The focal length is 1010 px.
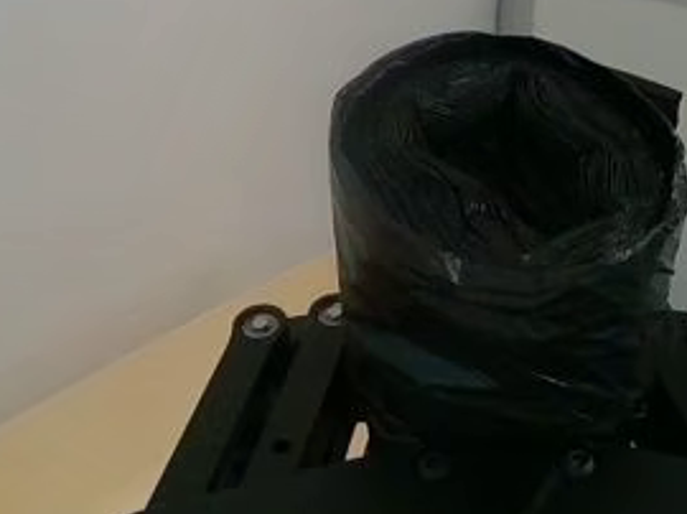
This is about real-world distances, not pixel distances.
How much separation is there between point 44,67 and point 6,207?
0.225 ft

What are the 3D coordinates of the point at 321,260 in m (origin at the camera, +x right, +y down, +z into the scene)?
(-0.014, 0.001, 0.704)

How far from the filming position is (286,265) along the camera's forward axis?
68.3 centimetres

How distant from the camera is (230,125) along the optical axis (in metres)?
0.581

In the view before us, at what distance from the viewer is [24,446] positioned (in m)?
0.498

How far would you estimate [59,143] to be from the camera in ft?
1.619

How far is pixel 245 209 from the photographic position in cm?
62.4

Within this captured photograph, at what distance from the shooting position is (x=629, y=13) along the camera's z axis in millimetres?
711

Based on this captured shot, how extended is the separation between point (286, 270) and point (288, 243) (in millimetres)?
20

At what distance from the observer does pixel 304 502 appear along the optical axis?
130 mm

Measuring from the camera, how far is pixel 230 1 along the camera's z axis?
0.538 meters

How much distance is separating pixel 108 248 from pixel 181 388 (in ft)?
0.276

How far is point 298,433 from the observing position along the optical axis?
0.147 metres

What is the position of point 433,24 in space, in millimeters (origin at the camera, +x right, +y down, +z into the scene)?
(65, -166, 702)

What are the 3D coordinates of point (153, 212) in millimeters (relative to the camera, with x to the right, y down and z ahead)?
(-103, -26, 564)
